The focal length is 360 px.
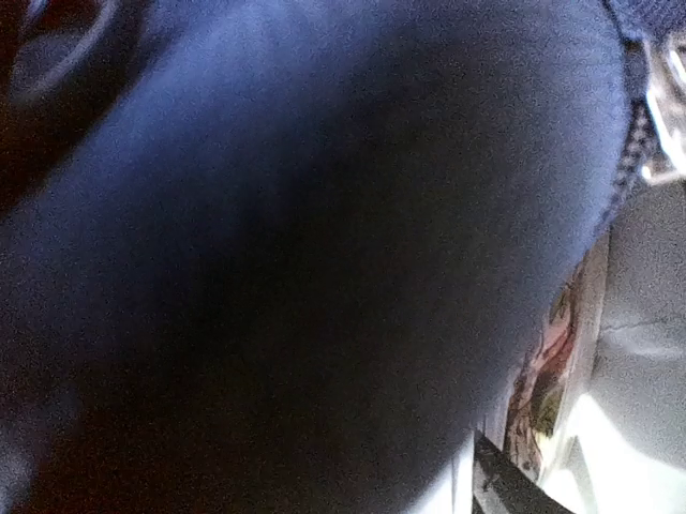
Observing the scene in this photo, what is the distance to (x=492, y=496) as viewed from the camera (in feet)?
0.21
